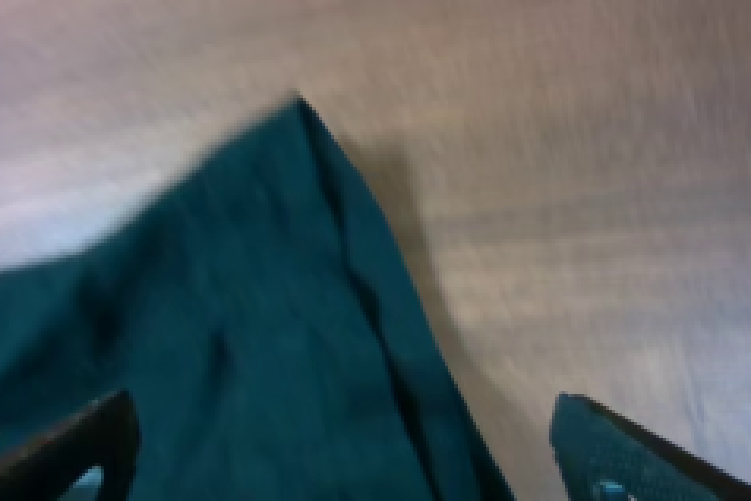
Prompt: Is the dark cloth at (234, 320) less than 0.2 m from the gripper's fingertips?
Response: yes

